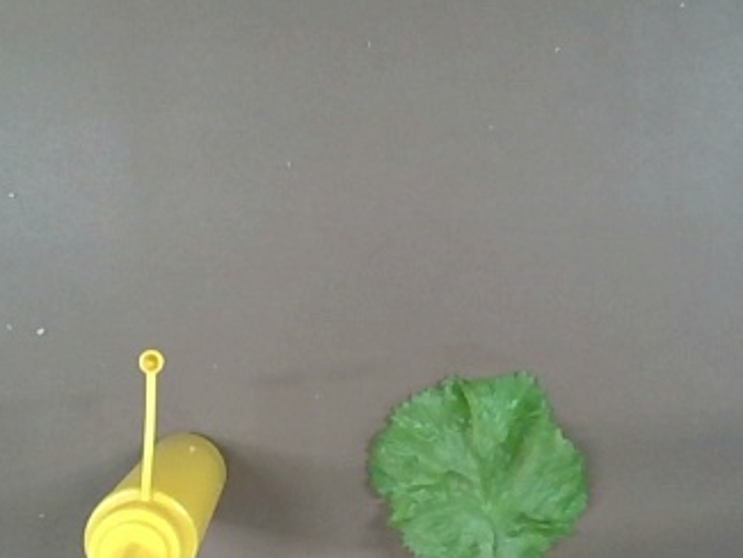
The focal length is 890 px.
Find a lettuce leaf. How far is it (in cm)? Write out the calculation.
Location: (478, 474)
Edges: (407, 546), (581, 455)
Apparent size = sqrt((581 - 407)^2 + (546 - 455)^2) = 196 px
Physical size: about 11.1 cm
Depth = focal length * physical size / apparent size = 890 * 11.1 / 196 = 50.4 cm
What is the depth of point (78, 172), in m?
0.487
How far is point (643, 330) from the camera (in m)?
0.501
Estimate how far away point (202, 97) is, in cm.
48.2
